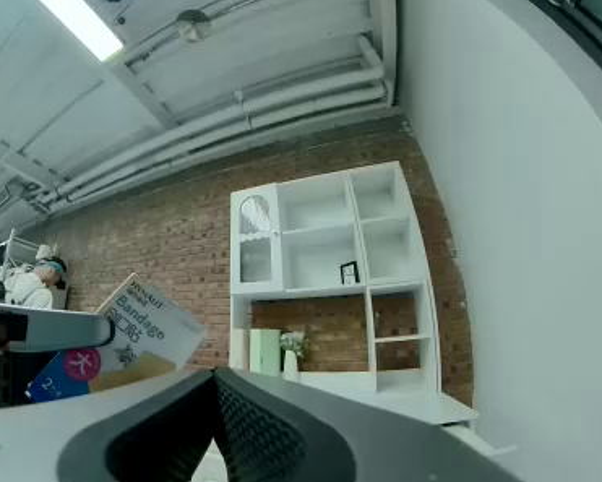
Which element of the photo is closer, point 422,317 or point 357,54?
point 422,317

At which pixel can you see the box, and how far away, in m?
(148, 322), 0.177 m

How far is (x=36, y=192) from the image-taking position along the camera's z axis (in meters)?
2.030

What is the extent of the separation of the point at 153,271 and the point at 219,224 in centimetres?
71.4

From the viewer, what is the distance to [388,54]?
5.034 feet

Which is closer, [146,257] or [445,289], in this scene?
[445,289]

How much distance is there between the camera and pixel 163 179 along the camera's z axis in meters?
2.124

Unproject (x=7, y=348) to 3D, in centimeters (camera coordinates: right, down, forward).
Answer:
(-18.8, 7.3, 7.7)

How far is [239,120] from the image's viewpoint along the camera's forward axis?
177.0 centimetres

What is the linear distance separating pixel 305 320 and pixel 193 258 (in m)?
0.960

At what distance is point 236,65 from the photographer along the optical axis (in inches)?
64.56

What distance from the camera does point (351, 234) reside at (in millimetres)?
1457

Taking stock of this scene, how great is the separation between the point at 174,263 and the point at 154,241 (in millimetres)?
345

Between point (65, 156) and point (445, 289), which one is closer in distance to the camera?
point (445, 289)

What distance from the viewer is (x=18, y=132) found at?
136.5cm

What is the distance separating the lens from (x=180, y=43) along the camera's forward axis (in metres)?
1.356

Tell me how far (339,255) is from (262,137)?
1180 mm

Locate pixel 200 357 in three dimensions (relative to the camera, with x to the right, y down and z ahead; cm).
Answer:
(-65.3, 81.6, 147.9)
